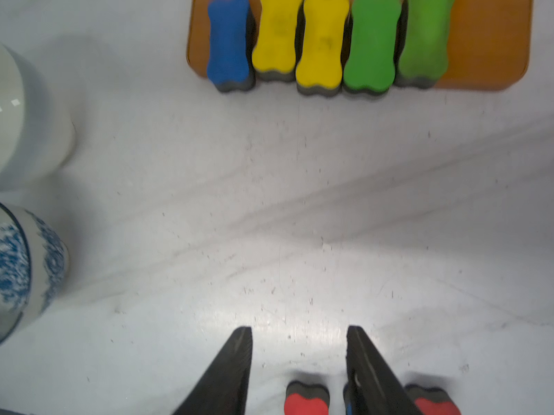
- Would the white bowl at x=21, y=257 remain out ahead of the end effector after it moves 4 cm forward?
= yep
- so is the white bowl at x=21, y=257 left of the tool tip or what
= yep
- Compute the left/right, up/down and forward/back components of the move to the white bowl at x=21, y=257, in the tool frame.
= 21.0 cm left, then 2.2 cm down, then 7.7 cm forward
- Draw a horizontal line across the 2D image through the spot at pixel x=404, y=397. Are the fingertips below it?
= nope
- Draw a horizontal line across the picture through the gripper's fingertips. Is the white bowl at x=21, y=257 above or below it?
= above
